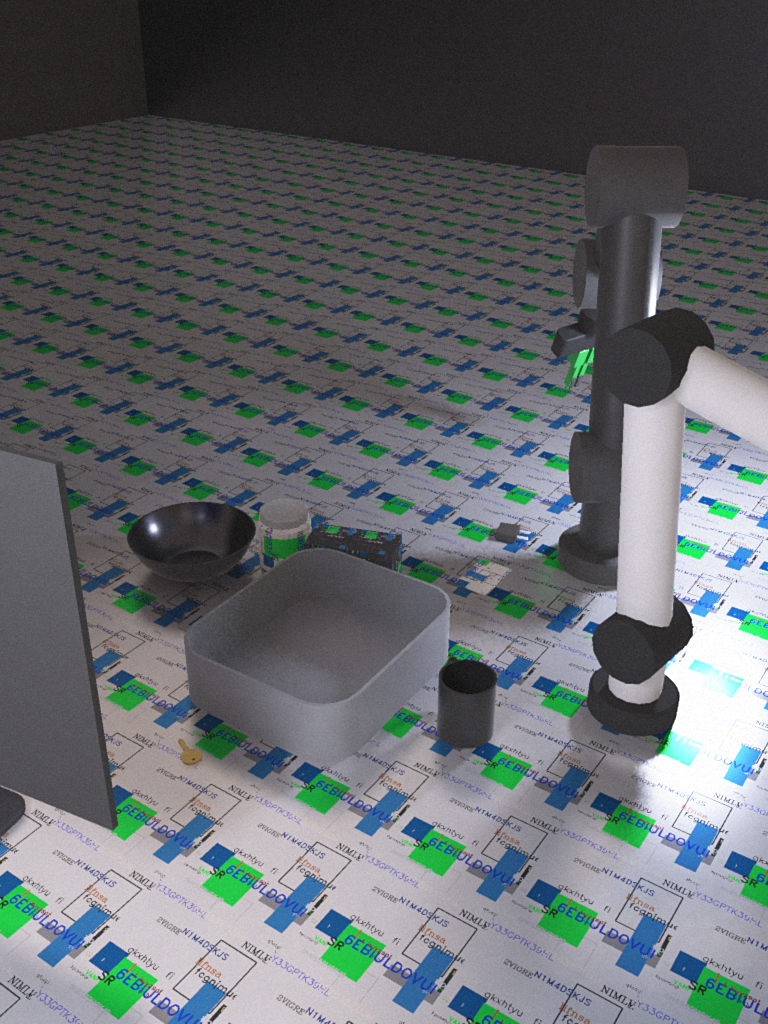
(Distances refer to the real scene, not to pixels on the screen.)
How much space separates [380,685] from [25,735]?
0.440 meters

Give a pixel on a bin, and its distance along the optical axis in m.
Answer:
(318, 652), 1.436 m

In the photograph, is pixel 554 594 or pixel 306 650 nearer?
pixel 306 650

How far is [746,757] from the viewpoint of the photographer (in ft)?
4.160

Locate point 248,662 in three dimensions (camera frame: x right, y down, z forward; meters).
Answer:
(-0.180, 0.200, 1.416)

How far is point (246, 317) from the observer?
8.678 feet

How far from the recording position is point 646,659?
1.238 meters

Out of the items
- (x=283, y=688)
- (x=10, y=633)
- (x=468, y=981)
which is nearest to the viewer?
(x=10, y=633)

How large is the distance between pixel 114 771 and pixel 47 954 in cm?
25.1

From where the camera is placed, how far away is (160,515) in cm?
166.2

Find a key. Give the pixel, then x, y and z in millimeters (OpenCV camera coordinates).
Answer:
(189, 754), at (-230, 287, 1259)

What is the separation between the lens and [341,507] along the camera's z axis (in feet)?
5.895

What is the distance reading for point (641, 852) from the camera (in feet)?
3.730

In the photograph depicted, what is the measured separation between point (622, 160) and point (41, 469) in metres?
0.932

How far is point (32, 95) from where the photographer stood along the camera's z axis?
4746 mm

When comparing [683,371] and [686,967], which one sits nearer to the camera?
[686,967]

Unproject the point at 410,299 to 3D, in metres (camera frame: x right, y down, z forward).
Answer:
(0.069, -0.556, 2.782)

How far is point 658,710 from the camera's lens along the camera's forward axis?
128.8 centimetres

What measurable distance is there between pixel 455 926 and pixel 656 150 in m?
1.004
